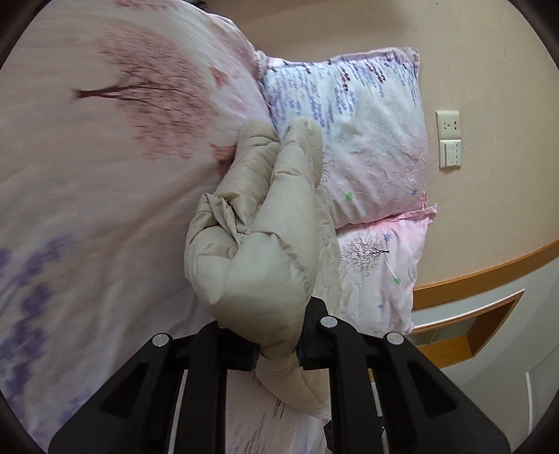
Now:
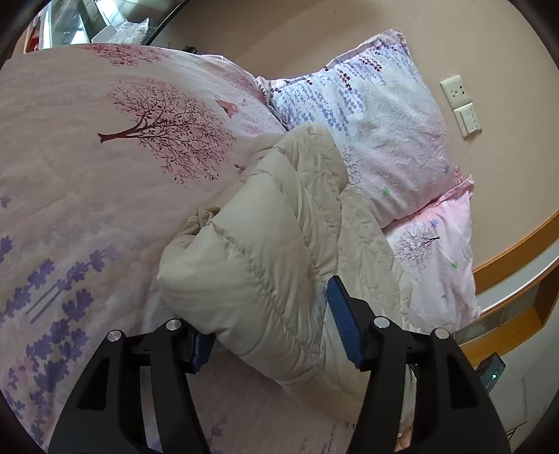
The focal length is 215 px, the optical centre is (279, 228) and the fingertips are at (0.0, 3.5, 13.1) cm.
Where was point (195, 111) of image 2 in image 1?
[185, 75]
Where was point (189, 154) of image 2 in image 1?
[167, 126]
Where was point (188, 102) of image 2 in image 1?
[180, 63]
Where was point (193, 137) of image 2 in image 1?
[176, 106]
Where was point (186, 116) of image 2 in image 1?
[175, 80]
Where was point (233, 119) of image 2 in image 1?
[220, 91]
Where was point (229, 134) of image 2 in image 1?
[213, 107]
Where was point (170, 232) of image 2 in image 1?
[134, 217]
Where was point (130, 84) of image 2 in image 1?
[124, 31]
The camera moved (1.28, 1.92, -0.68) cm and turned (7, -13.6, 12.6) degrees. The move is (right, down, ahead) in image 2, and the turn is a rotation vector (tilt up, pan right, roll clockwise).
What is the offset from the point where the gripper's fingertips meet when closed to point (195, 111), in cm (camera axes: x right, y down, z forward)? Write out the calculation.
In image 1: (185, 75)
Lens distortion: too large to triangulate
Estimated depth ~ 18.5 cm
Right of the camera ~ -8.6 cm
Down from the camera ~ -12.1 cm
Offset = (right, down, depth) - fingertips = (-8.6, -12.1, 18.5) - (0.0, 3.5, 13.1) = (-8.6, -15.6, 5.4) cm
Between the fingers? no
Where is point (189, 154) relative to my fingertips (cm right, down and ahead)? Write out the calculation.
In image 1: (167, 126)
Lens distortion: too large to triangulate
Estimated depth ~ 15.5 cm
Right of the camera ~ -7.2 cm
Down from the camera ~ -5.9 cm
Offset = (right, down, depth) - fingertips = (-7.2, -5.9, 15.5) - (0.0, 3.5, 13.1) = (-7.2, -9.4, 2.4) cm
Between the fingers? no
